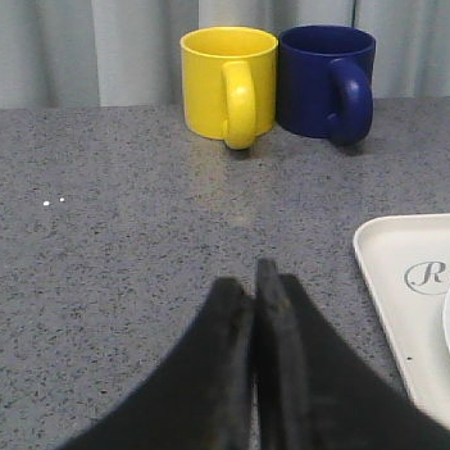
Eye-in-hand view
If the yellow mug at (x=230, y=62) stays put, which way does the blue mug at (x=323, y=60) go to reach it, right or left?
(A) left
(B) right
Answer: (A) left
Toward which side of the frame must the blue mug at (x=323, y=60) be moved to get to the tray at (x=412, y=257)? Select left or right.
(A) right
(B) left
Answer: (A) right
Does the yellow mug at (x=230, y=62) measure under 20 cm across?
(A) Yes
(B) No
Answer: (A) Yes
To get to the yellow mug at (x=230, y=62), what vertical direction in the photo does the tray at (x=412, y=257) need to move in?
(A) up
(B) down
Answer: (A) up
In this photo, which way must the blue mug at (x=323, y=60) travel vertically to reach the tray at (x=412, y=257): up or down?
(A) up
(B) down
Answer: (B) down
